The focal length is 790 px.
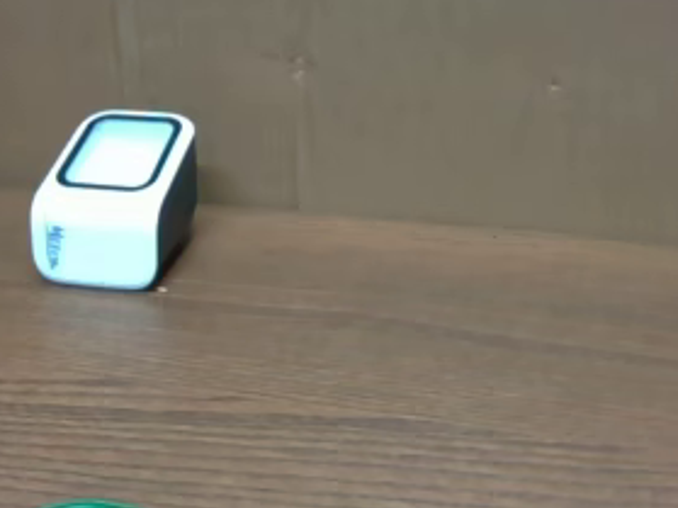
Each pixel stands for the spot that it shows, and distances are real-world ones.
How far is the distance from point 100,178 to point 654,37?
393 mm

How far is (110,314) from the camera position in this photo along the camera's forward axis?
50.3 cm

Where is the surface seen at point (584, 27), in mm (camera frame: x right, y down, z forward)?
(173, -159, 554)

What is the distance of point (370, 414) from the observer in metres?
0.413

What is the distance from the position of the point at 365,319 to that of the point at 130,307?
153mm

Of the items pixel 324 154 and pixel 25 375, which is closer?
pixel 25 375

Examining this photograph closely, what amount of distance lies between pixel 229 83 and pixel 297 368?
27.4 centimetres

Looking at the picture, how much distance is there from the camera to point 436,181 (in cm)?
62.6

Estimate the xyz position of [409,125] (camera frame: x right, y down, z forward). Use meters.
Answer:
(0.054, -0.100, 0.611)

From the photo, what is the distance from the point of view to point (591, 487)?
36.6cm

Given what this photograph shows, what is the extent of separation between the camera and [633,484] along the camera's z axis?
0.368 metres

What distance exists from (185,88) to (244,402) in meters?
0.310

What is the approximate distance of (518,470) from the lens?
0.376 metres

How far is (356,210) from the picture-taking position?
2.138 ft

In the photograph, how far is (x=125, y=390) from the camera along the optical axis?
43.0 centimetres

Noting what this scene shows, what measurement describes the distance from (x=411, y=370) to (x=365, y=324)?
5.5 centimetres

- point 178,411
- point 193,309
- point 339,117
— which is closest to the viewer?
point 178,411

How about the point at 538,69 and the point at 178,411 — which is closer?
the point at 178,411

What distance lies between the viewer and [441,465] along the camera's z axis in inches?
14.90

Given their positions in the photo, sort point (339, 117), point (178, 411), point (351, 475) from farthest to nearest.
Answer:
1. point (339, 117)
2. point (178, 411)
3. point (351, 475)

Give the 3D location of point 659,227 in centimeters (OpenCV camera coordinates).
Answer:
(24.6, -2.0, 60.6)

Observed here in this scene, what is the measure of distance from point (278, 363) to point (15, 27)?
390 mm
